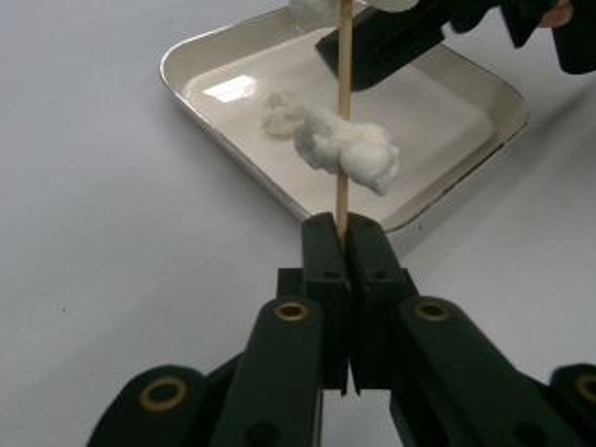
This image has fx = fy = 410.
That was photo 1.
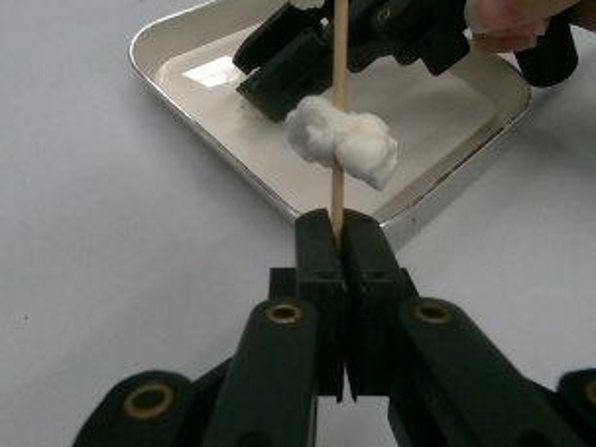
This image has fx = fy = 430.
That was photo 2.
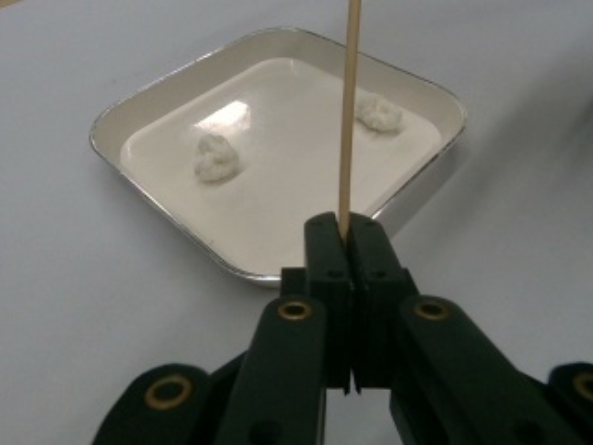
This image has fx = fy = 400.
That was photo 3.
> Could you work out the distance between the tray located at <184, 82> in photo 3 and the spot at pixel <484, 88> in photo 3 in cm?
~18.0 centimeters.
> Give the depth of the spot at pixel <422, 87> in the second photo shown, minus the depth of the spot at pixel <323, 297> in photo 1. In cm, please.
14.7 centimeters.
